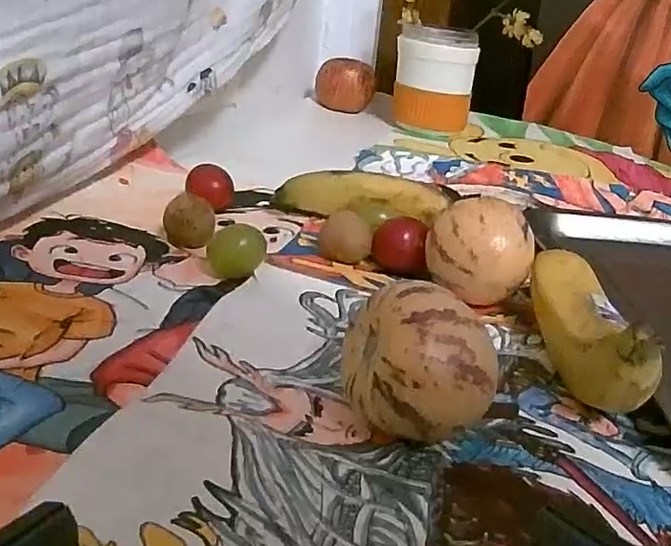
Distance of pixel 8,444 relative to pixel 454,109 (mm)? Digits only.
594

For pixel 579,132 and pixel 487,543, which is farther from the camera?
pixel 579,132

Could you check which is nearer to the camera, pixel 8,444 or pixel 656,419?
pixel 8,444

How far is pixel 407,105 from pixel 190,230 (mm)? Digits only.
406

